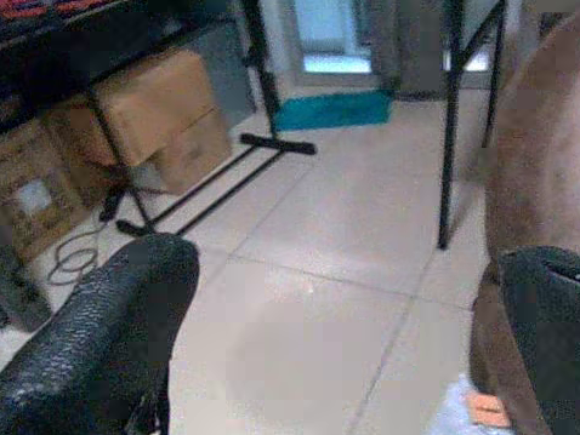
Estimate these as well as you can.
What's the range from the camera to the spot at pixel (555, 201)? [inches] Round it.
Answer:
Looks like 23 inches.
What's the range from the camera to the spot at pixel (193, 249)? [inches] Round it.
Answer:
Looks like 4 inches.
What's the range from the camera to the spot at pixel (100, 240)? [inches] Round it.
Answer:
Looks like 64 inches.
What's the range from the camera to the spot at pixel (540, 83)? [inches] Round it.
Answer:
Looks like 24 inches.
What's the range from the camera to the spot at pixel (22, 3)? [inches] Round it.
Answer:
Looks like 47 inches.
